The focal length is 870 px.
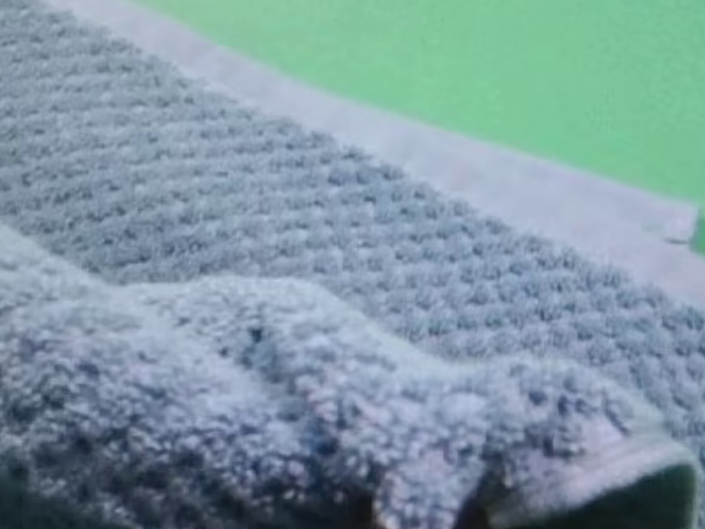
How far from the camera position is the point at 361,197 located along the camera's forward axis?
0.842 feet

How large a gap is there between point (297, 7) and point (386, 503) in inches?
8.81

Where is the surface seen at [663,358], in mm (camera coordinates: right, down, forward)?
(84, 25, 231)

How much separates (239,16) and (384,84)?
5.6 cm

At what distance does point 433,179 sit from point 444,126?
0.078 feet

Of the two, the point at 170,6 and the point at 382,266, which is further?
the point at 170,6

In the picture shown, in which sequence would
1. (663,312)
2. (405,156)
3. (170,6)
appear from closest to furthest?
(663,312) < (405,156) < (170,6)

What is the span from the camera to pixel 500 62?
11.16 inches

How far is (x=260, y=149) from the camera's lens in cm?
26.5

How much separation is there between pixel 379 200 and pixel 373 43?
64mm

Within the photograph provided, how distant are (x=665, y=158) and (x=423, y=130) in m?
0.075

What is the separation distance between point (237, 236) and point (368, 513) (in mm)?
147

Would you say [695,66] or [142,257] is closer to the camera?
[142,257]

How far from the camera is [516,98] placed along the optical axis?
10.94 inches

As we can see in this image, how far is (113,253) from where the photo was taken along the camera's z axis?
0.798 feet

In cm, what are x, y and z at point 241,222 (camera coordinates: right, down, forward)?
(-3.1, -1.2, 24.9)

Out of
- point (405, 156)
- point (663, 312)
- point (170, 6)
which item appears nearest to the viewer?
point (663, 312)

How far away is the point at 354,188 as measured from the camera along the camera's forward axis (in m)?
0.258

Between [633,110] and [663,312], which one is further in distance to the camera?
[633,110]

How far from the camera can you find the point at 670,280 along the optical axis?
0.243 meters

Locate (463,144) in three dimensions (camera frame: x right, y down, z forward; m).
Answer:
(0.034, -0.037, 0.269)

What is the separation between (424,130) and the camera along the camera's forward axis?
10.70 inches

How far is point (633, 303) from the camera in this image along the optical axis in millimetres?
238
